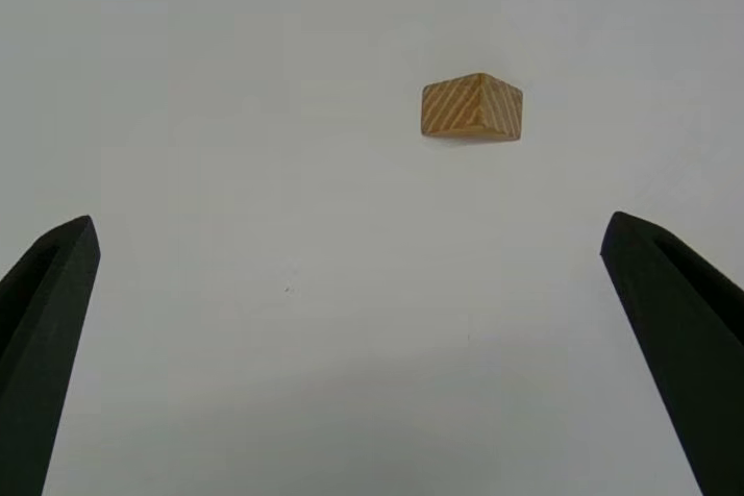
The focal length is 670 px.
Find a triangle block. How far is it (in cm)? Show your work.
Position in the image: (471, 106)
Edges: (421, 106), (522, 106)
Size in the image = 522 − 421 = 101 px
Real size ≈ 5.0 cm
Distance from the camera = focal length × real size / size in the image = 670 × 5.0 / 101 = 33.2 cm
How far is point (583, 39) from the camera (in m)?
0.331
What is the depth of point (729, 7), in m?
0.327
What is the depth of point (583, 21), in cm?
33.2
